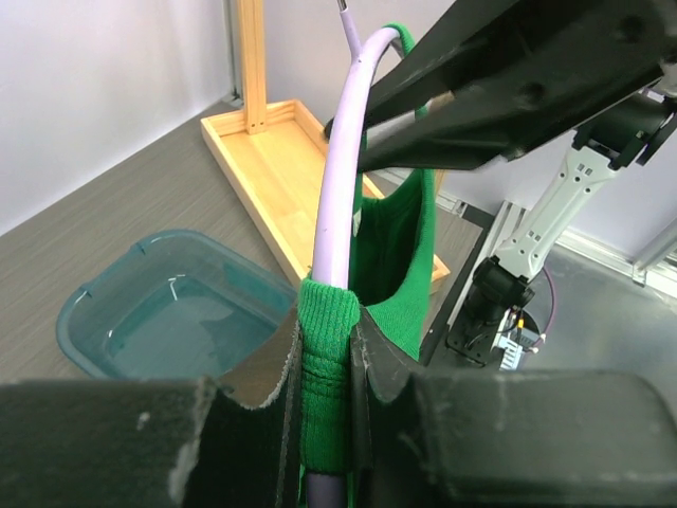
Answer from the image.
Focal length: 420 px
Calculate the distance from point (614, 293) to point (476, 274). Measure in m. Leave out the unit. 0.360
Which sits closer to the camera, point (120, 475) or point (11, 227), in this frame? point (120, 475)
Is point (284, 65) nearer than 0.5m to the camera or not? No.
In this picture, how far from the camera is point (284, 340) (m)? Leave out the unit. 0.107
Hey, which is nearer the camera, point (476, 274) or point (614, 293)? point (476, 274)
Tell me how far into the scene point (307, 122) sits, measured from the camera. Measure in m. Leave out the unit. 0.969
